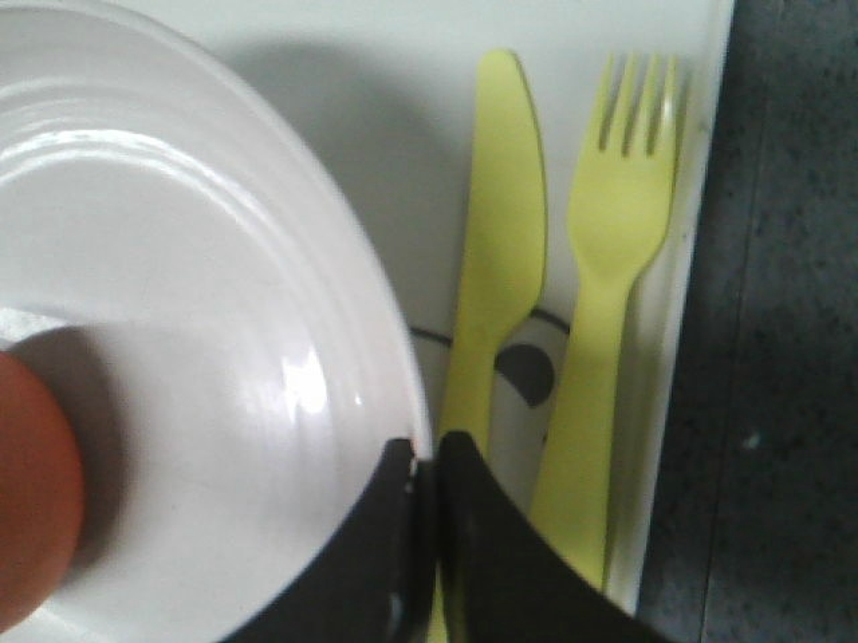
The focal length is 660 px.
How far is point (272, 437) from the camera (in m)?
0.158
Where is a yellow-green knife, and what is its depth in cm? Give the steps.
Location: (495, 256)
Endpoints: (464, 249), (544, 257)
Apparent size = √((544 - 464)² + (257 - 249)²) = 80 px
Real size ≈ 2.2 cm
Depth = focal length · real size / apparent size = 660 · 2.2 / 80 = 18.2 cm
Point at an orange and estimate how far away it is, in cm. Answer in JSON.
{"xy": [34, 497], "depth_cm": 15.2}
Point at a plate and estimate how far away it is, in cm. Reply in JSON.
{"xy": [201, 336], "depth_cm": 16.0}
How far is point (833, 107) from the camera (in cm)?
16.9
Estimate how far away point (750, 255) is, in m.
0.170
